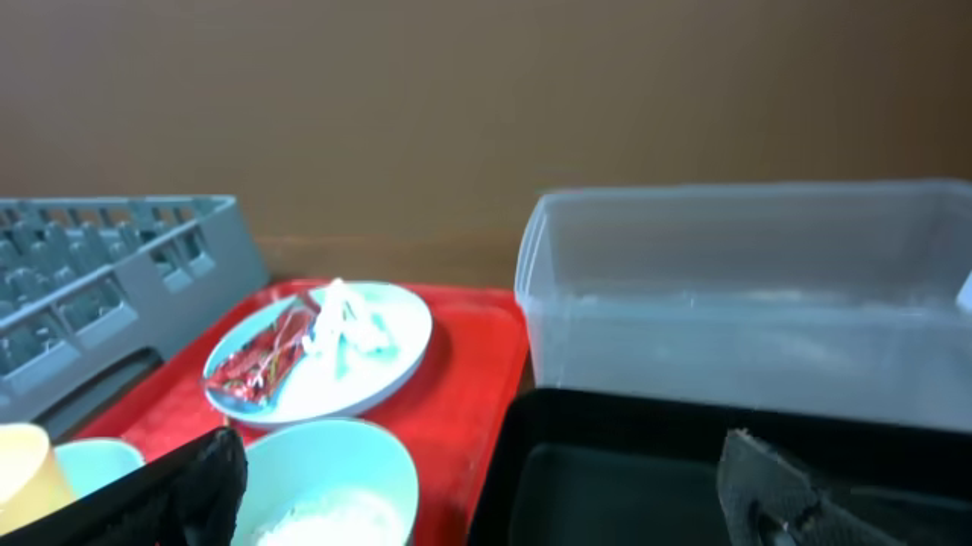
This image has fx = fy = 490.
Is the plate near 315,396 closer to the image's left edge than to its right edge?
Options: yes | no
yes
Once the photo is flipped top to bottom, which side of the frame holds the yellow cup near 35,490, left or right?
Options: right | left
left
Suppose a camera move to centre the yellow cup near 35,490 is too small. Which side of centre will the yellow cup near 35,490 still be on, left or right?
Options: left | right
left
